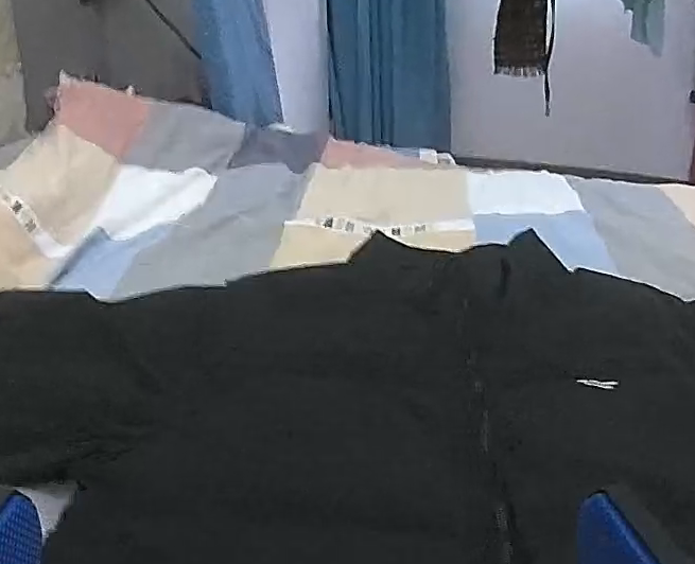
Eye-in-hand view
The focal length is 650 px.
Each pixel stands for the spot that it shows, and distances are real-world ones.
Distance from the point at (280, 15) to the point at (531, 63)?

0.65 meters

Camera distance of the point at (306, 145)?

1.09 meters

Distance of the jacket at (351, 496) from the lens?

0.41 meters

